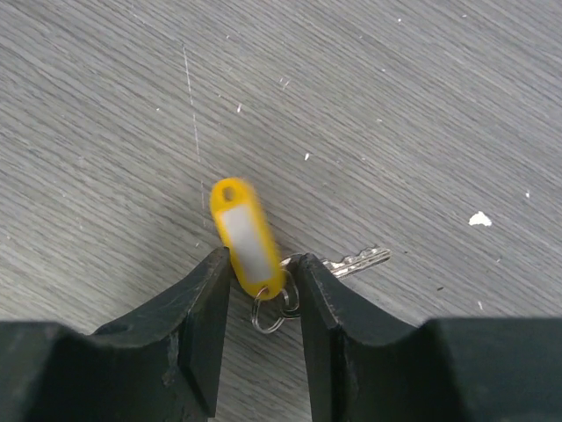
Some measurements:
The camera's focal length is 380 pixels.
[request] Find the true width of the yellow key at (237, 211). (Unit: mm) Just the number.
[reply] 17
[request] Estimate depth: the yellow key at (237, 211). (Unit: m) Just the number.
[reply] 0.139
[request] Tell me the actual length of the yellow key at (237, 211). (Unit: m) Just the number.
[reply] 0.049
